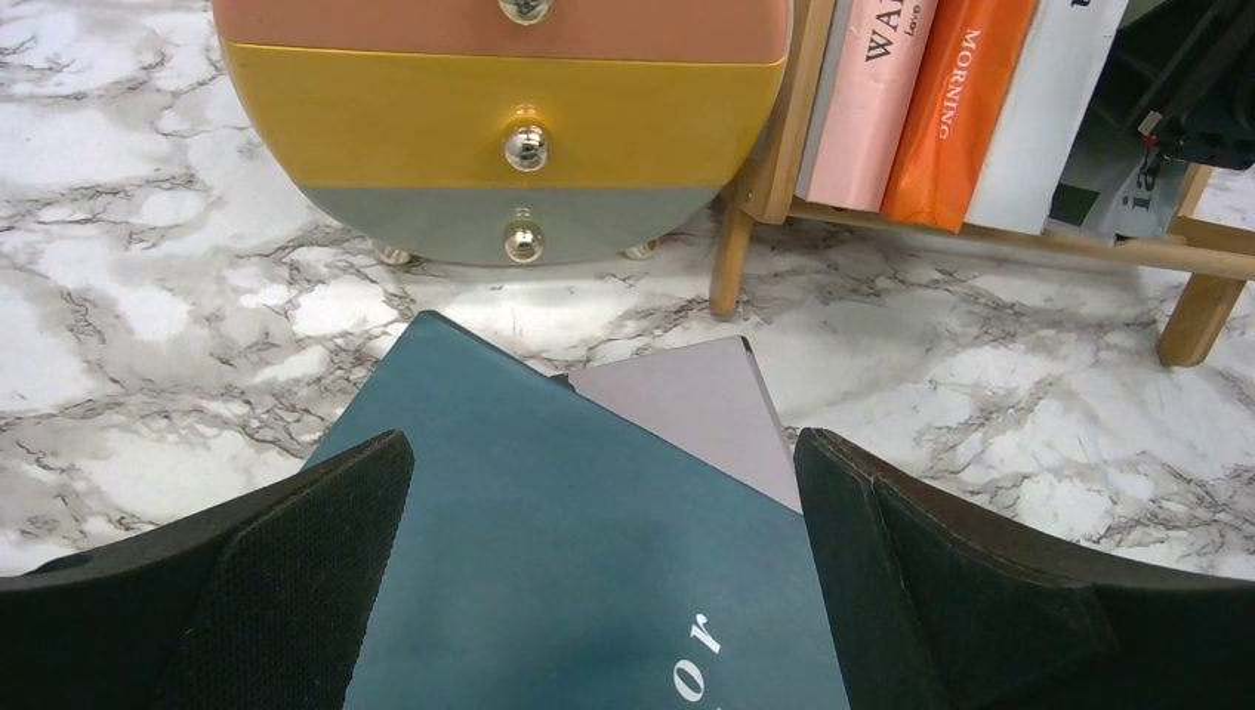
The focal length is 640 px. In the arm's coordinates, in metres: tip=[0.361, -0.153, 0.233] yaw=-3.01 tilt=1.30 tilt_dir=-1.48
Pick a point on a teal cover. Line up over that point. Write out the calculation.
Teal cover: at (563, 549)
Where the gripper would land: (578, 500)
Offset right in the image ~ -0.004 m
Offset up in the image ~ -0.016 m
Image right, in the arm's axes = (cos(yaw), sin(yaw)) = (cos(-3.01), sin(-3.01)) = (-0.991, -0.131)
Image up, in the arm's axes = (-sin(yaw), cos(yaw)) = (0.131, -0.991)
Move = offset right * image right + offset up * image up = -0.004 * (-0.991, -0.131) + (-0.016) * (0.131, -0.991) = (0.002, 0.016) m
Target = tip + move = (0.361, -0.153) + (0.002, 0.016) = (0.363, -0.137) m
Distance to move = sqrt(0.002**2 + 0.016**2) = 0.016 m
Lined up already (within 0.02 m)? 0.016 < 0.02, so yes
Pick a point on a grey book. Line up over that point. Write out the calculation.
Grey book: at (696, 407)
Where the gripper would land: (578, 500)
Offset right in the image ~ 0.052 m
Offset up in the image ~ 0.049 m
Image right, in the arm's axes = (cos(yaw), sin(yaw)) = (cos(-3.01), sin(-3.01)) = (-0.991, -0.131)
Image up, in the arm's axes = (-sin(yaw), cos(yaw)) = (0.131, -0.991)
Move = offset right * image right + offset up * image up = 0.052 * (-0.991, -0.131) + 0.049 * (0.131, -0.991) = (-0.045, -0.055) m
Target = tip + move = (0.361, -0.153) + (-0.045, -0.055) = (0.316, -0.208) m
Distance to move = sqrt((-0.045)**2 + (-0.055)**2) = 0.071 m
Lined up already (within 0.02 m)? 0.071 >= 0.02, so no
